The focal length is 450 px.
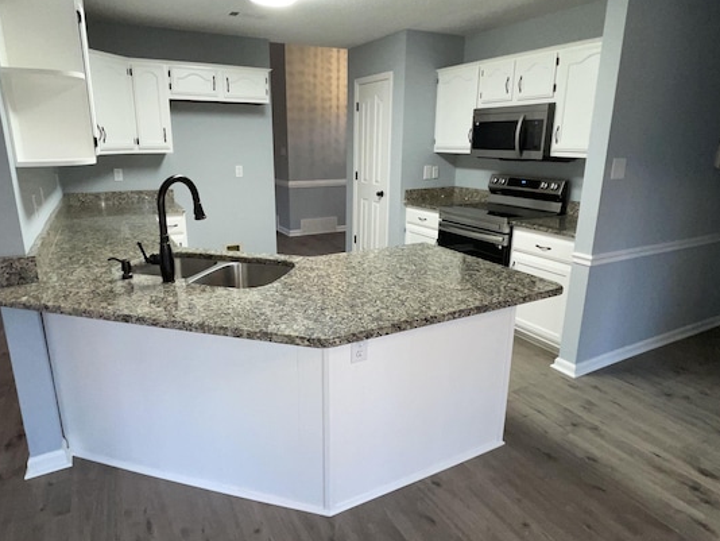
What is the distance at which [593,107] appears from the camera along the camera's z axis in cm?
271

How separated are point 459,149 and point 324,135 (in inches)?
120

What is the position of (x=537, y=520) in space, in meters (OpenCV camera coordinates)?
(0.71, 1.00, 1.88)

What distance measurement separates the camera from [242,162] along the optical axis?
4583 mm

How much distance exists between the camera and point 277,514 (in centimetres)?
184

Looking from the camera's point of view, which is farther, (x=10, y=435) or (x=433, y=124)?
(x=433, y=124)

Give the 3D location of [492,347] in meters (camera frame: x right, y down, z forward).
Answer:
(0.59, 0.34, 2.07)

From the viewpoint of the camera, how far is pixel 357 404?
1.78m

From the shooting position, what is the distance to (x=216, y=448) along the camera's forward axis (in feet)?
6.19

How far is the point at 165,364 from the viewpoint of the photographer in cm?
181

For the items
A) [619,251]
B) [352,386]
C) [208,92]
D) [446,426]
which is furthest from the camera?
[208,92]

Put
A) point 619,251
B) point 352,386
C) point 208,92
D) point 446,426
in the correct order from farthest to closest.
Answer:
point 208,92
point 619,251
point 446,426
point 352,386

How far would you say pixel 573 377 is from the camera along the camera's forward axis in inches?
118

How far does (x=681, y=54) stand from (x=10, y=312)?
377 cm

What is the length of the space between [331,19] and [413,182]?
1589 mm

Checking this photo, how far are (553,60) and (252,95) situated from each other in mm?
2516

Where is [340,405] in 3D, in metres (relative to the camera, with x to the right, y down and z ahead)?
(-0.08, 0.51, 1.74)

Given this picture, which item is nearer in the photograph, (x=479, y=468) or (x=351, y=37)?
(x=479, y=468)

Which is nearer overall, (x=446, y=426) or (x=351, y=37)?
(x=446, y=426)

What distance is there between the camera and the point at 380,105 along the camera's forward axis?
4455 mm

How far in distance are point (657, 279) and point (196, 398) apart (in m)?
3.09

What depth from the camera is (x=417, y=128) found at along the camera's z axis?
426 cm

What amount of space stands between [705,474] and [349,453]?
65.8 inches
